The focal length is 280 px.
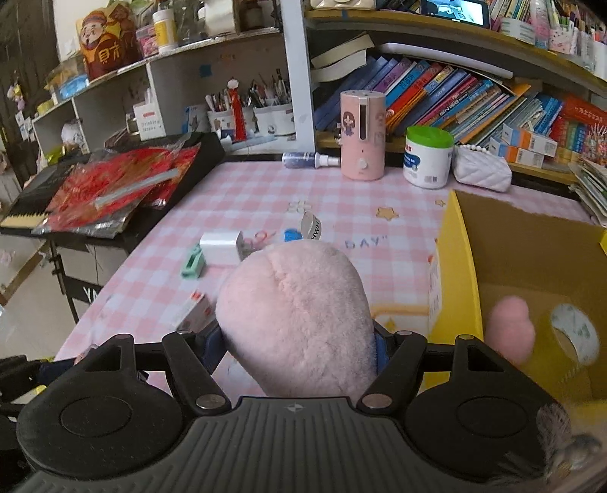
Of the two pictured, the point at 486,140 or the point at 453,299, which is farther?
the point at 486,140

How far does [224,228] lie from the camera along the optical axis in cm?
44.4

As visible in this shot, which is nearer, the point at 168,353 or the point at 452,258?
the point at 168,353

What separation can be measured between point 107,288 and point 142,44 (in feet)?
2.267

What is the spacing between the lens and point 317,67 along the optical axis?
516 millimetres

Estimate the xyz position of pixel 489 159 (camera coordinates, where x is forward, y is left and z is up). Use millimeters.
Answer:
(454, -401, 189)

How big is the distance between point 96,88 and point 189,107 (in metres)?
0.481

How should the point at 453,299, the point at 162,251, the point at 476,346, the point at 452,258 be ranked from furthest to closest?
the point at 162,251
the point at 452,258
the point at 453,299
the point at 476,346

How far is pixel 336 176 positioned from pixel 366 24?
365 millimetres

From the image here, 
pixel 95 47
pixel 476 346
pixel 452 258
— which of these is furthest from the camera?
pixel 95 47

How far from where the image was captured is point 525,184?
0.513 m

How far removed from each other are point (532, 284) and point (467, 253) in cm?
20.3

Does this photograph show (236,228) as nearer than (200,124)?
Yes

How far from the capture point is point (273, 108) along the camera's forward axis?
2.325 ft

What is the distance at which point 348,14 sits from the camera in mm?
388

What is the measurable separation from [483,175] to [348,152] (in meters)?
0.276

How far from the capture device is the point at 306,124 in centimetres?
55.6

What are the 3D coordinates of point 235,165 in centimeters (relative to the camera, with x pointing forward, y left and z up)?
(63.9, 13.6, 20.6)

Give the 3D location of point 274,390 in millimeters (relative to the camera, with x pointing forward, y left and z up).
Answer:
(99, 7, -53)

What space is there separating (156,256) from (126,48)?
0.697 m

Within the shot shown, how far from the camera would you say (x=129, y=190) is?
45.4 cm

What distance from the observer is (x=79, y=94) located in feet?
2.160

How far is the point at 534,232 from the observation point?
23.0 cm
